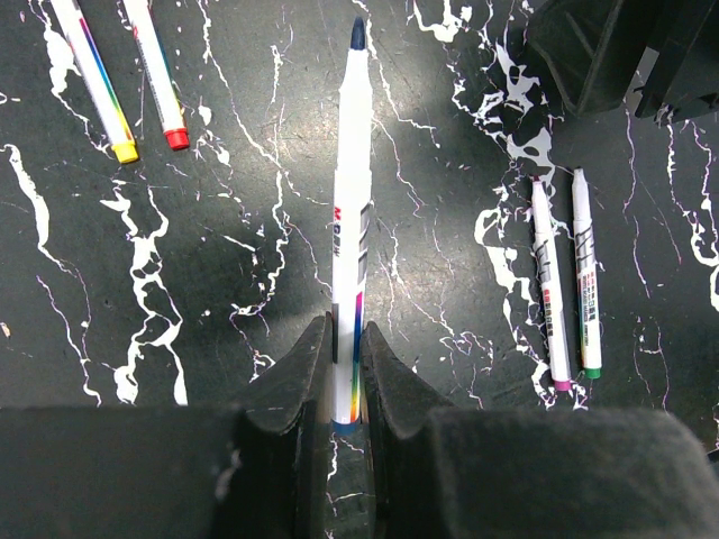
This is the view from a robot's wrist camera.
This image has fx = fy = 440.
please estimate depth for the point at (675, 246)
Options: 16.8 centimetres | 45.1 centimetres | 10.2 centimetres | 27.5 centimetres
27.5 centimetres
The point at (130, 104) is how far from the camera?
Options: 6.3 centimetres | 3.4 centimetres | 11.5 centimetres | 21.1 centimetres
21.1 centimetres
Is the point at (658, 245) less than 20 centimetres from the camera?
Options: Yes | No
No
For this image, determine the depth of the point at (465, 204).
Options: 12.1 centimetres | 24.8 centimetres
24.8 centimetres
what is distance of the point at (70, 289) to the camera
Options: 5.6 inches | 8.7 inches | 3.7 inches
8.7 inches
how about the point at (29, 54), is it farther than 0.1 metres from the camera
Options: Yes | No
Yes
